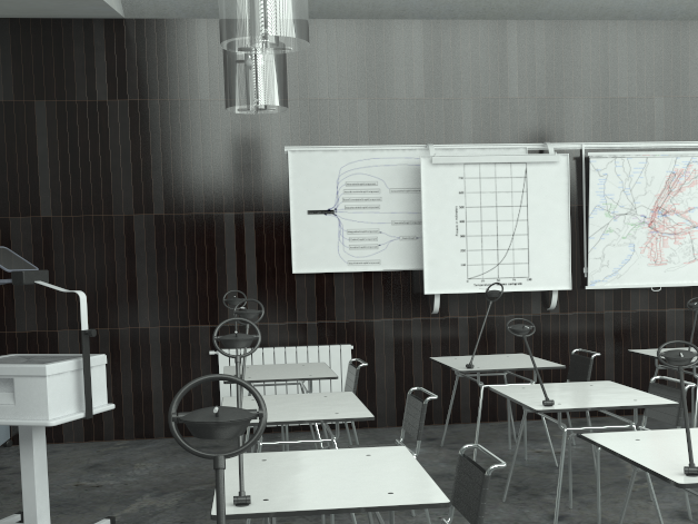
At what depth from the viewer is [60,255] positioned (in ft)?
25.0

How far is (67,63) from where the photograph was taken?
764 cm

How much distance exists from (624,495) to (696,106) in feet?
13.1

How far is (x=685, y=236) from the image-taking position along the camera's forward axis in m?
8.06

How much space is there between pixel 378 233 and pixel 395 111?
38.4 inches

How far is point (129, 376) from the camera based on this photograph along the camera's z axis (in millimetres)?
7671

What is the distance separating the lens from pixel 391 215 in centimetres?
785

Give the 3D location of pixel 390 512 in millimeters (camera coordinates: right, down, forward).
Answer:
(128, 766, 2985)

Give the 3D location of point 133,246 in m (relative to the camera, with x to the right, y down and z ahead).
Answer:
(-1.66, -0.12, 7.67)

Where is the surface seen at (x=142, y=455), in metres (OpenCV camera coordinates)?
(-1.48, 1.39, 7.06)

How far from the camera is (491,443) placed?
7.12 metres

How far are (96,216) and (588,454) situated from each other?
4.06 meters

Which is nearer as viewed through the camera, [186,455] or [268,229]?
[186,455]

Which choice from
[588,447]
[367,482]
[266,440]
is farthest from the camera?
[266,440]

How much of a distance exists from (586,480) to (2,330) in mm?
4485

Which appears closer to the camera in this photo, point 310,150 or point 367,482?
point 367,482

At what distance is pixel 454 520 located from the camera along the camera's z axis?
200 inches

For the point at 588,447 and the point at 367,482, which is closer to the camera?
the point at 367,482

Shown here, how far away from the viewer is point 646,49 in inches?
321

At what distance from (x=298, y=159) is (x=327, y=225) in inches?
22.0

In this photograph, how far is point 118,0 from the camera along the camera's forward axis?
7305 mm

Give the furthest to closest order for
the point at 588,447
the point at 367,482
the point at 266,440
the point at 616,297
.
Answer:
the point at 616,297 > the point at 266,440 > the point at 588,447 > the point at 367,482

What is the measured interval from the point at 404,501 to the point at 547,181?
17.4 feet
